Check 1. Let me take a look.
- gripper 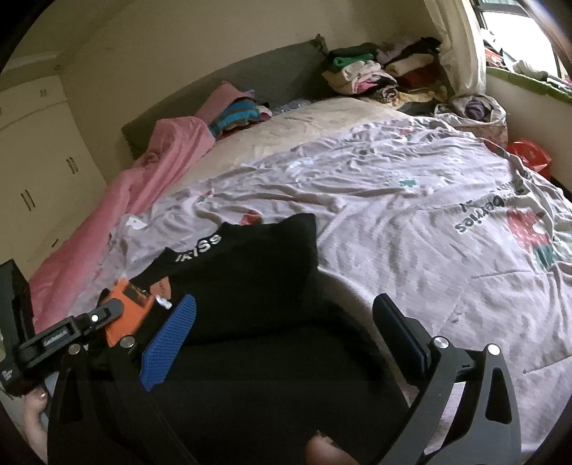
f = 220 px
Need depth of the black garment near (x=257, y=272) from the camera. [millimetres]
About 264 mm
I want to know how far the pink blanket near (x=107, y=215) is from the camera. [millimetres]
About 627 mm
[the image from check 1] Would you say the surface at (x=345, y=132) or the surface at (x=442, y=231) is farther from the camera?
The surface at (x=345, y=132)
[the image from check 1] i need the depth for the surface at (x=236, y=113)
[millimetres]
About 1393 mm
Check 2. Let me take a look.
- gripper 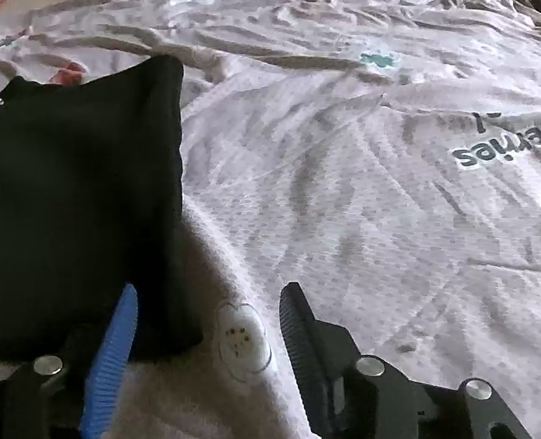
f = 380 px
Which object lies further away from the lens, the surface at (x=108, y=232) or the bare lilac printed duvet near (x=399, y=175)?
The bare lilac printed duvet near (x=399, y=175)
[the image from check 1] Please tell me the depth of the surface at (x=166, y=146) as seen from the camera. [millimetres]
About 1079 mm
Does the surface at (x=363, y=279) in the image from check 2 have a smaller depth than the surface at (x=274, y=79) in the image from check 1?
Yes
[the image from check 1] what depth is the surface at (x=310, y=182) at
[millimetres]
About 425 mm
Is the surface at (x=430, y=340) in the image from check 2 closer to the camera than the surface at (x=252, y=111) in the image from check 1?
Yes
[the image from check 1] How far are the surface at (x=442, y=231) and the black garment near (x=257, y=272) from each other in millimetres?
About 238 mm
